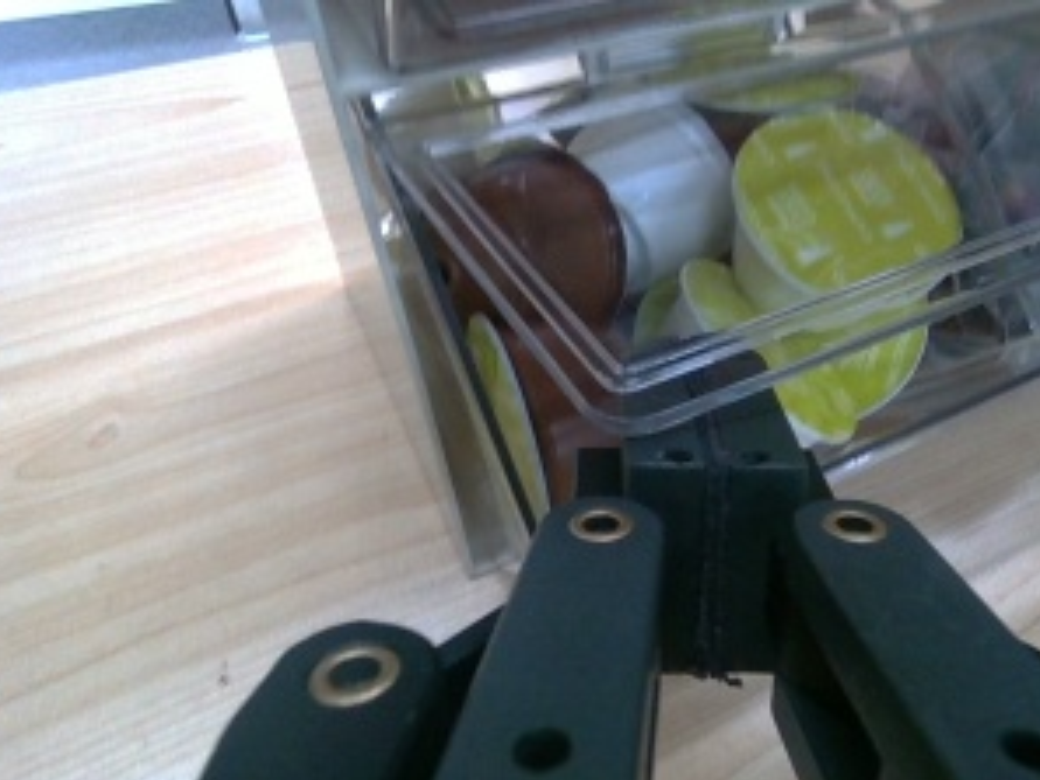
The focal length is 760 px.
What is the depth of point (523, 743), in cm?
5.3
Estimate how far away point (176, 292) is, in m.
0.261
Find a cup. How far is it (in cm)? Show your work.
Position in the image: (656, 159)
Endpoints: (633, 115), (691, 257)
Size in pixels = √((691 − 633)² + (257 − 115)²) = 153 px
Actual size ≈ 3.6 cm
Distance = focal length × actual size ÷ size in pixels = 760 × 3.6 ÷ 153 = 17.9 cm
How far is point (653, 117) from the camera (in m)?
0.177
